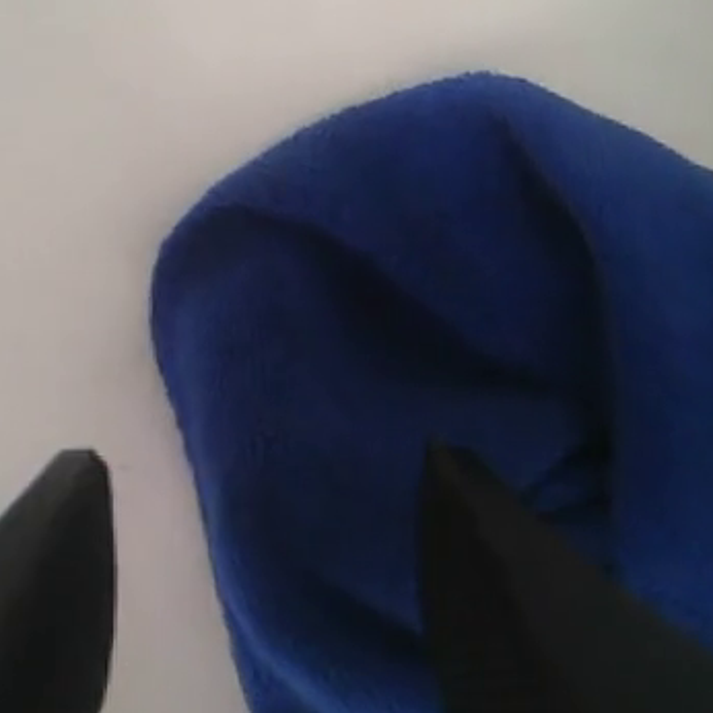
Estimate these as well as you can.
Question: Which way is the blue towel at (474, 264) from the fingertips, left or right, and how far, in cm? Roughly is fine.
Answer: 4 right

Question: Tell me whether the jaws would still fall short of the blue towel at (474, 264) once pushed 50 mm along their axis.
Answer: Yes.

